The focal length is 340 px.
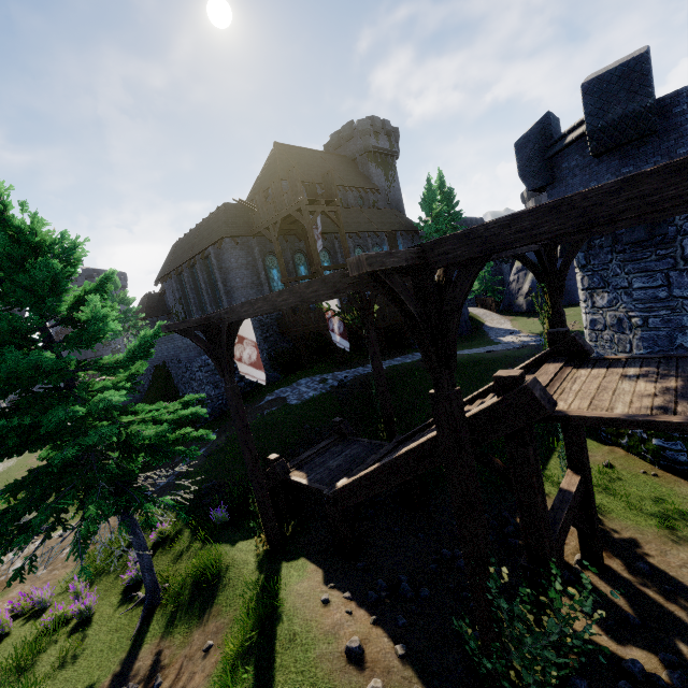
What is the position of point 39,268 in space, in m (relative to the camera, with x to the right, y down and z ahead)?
(-6.11, -1.52, 6.90)

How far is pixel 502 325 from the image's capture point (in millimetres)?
42156

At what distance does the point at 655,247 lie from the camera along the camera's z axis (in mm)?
9594

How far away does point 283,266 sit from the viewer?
82.0ft

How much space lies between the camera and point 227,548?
9.70 meters

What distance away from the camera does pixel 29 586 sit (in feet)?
39.1

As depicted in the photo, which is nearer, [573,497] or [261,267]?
[573,497]

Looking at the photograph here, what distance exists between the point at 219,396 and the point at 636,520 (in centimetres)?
2023

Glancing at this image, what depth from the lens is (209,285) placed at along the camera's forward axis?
28.7m

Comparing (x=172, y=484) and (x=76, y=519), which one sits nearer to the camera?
(x=172, y=484)

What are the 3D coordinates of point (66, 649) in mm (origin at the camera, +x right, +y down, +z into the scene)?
(-6526, 7182, 8078)

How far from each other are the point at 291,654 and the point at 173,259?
34352mm

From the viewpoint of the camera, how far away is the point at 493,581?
15.2ft

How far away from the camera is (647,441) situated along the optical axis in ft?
36.5

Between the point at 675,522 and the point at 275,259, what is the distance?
27.0 meters

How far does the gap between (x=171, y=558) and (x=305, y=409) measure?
8399mm

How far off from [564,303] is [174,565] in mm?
50508

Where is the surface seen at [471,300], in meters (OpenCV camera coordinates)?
(24.83, -8.49, 67.06)

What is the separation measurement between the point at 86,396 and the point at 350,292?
26.7 feet

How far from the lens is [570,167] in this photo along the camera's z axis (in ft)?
36.2

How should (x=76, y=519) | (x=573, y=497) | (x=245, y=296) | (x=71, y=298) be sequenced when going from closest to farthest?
(x=573, y=497), (x=71, y=298), (x=76, y=519), (x=245, y=296)

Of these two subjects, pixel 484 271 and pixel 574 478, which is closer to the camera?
pixel 574 478

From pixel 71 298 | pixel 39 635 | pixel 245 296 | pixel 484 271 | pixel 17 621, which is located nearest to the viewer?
pixel 71 298
